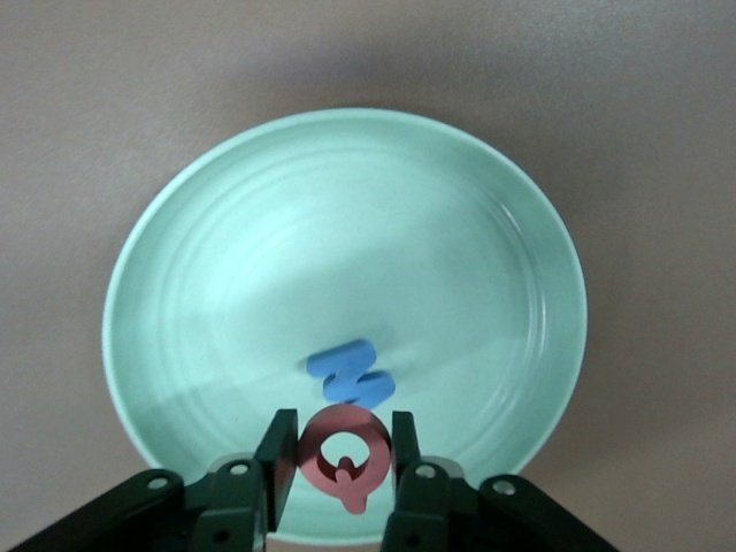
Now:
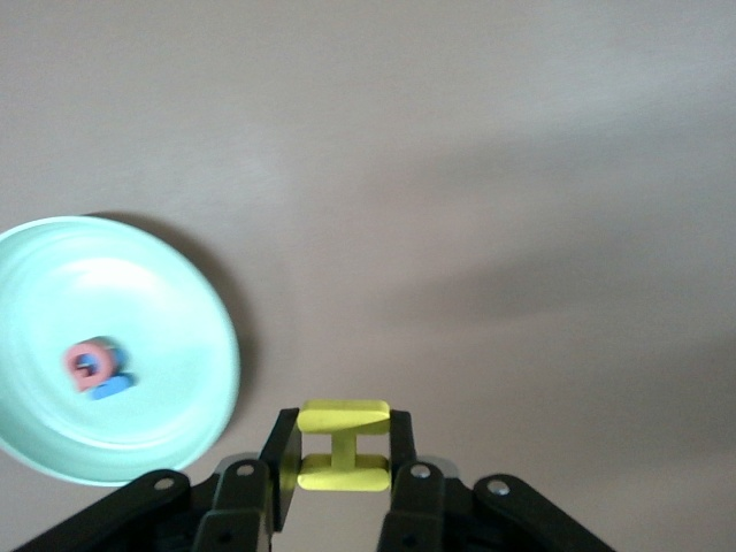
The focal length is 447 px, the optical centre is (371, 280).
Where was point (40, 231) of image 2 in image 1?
[249, 153]
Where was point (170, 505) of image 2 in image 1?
on the gripper
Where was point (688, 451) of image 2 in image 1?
out of view
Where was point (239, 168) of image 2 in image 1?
[565, 0]
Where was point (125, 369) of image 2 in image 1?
[377, 367]
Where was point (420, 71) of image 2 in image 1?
out of view
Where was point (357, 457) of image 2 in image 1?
moved
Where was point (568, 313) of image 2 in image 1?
out of view
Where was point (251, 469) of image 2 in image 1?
on the gripper
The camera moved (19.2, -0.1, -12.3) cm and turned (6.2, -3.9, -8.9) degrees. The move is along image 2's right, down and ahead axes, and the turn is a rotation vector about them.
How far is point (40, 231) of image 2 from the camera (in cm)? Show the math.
In image 1: (249, 153)
Lens distortion: small
Corrected for the turn = (249, 153) rotated by (-6.2, 3.9, 8.9) degrees = (300, 191)
Shift in x = 300 − 40 = 260 px
Pixels from centre = 300 − 371 = -71 px
Depth = (focal length × move right − pixels from centre × move ahead) ÷ shift = (447 × 19.2 − (-71) × (-12.3)) ÷ 260 = (8582.4 − 873.3) ÷ 260 = 7709.1 ÷ 260 = 29.7 cm
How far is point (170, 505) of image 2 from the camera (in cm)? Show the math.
In image 1: it moves with the camera, so can't triangulate
Estimated depth ≈ 10.4 cm
